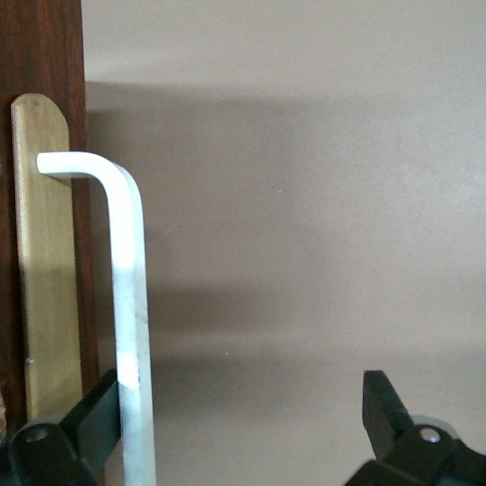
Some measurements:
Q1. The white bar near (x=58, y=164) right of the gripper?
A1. No

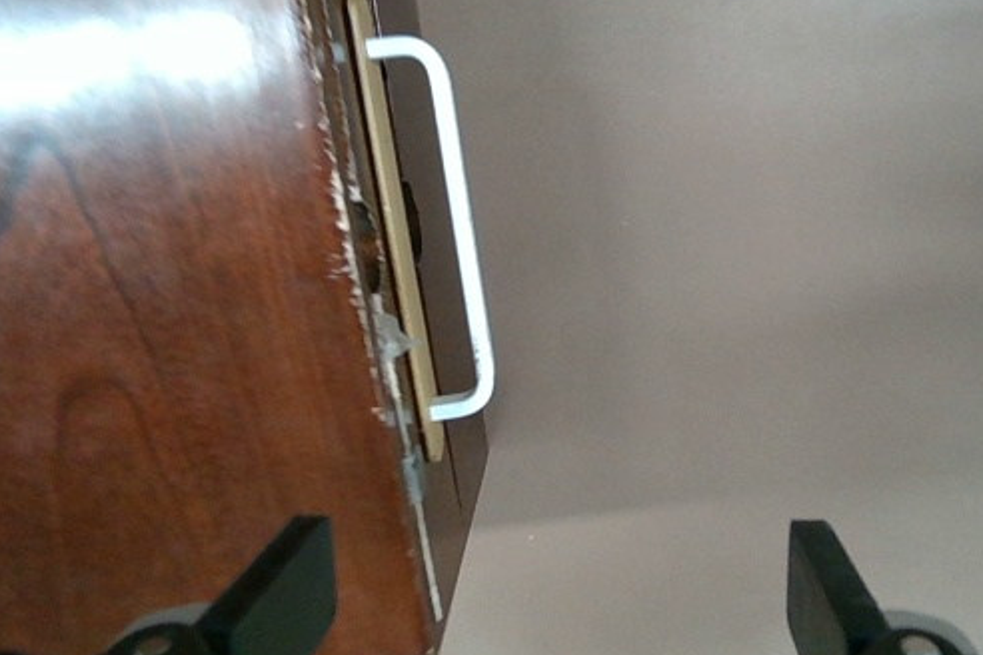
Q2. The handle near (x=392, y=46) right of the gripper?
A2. No

